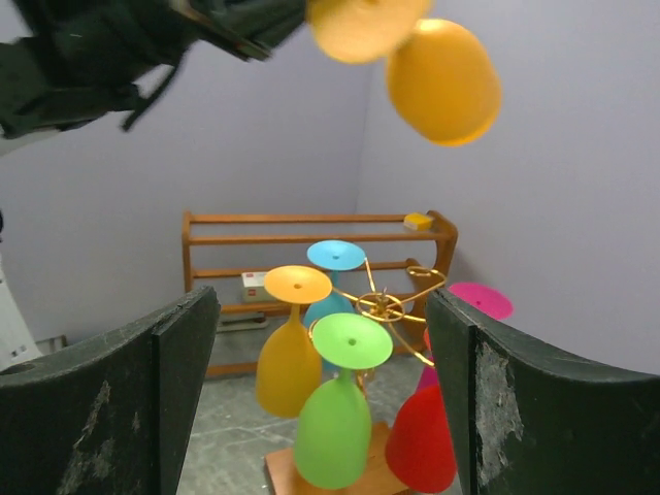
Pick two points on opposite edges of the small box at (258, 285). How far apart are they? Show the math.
True span ≈ 5.5 cm
Edges: (258, 272), (258, 301)
Span in the image = 301 - 272 = 29 px
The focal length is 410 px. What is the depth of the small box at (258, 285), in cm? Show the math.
Depth = focal length × true span / span in the image = 410 × 5.5 / 29 = 77.8 cm
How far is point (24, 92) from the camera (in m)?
0.28
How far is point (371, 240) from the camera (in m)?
0.72
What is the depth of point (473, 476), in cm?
9.8
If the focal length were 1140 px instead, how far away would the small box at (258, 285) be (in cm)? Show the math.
Depth = focal length × true span / span in the image = 1140 × 5.5 / 29 = 216.2 cm
